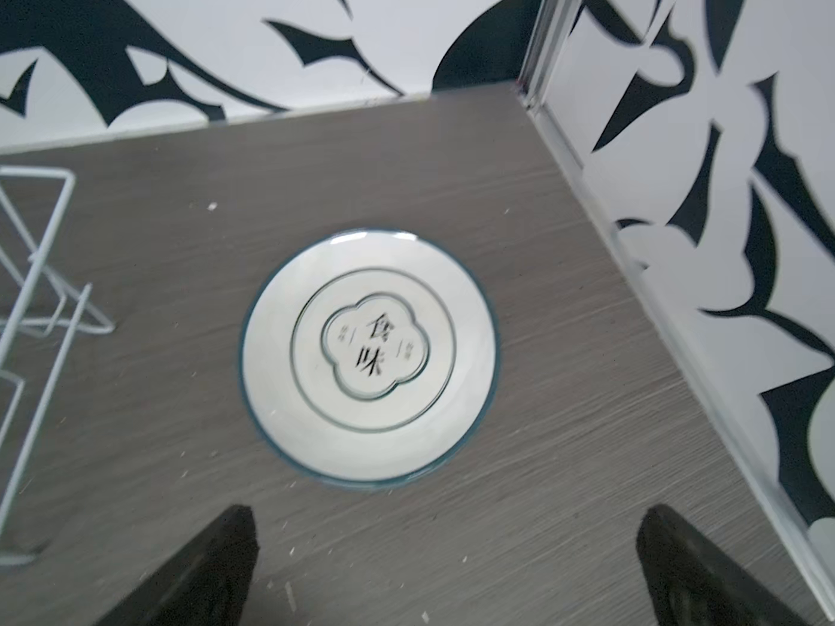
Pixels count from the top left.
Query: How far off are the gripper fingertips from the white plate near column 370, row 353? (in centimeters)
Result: About 24.0 cm straight-line.
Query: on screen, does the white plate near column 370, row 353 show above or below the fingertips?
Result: In the picture, the white plate near column 370, row 353 is above the fingertips.
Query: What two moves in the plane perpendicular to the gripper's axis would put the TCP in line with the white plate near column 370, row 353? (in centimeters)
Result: The gripper should go 7.0 cm left and 9.7 cm down.
